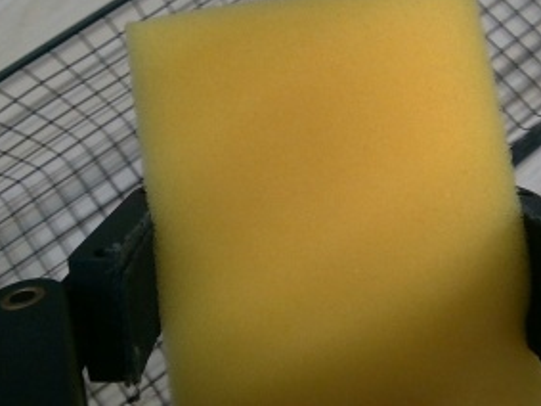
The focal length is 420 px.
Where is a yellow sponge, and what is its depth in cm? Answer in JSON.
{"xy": [345, 270], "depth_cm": 7.5}
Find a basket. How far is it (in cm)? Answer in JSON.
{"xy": [14, 169], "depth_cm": 22.7}
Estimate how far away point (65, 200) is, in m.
0.223
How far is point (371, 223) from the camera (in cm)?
7.6
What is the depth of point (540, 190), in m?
0.221
